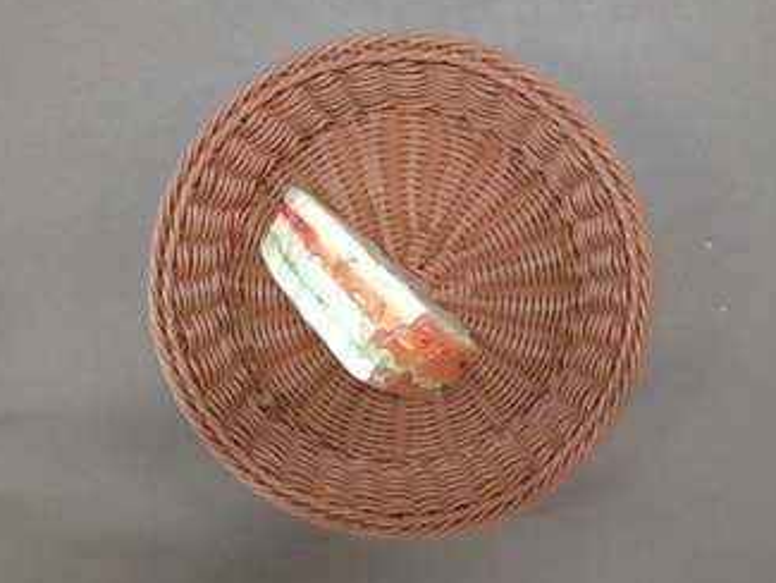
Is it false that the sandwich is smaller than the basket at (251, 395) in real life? No.
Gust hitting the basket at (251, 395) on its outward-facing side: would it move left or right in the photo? Right.
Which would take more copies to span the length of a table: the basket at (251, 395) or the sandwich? The sandwich.
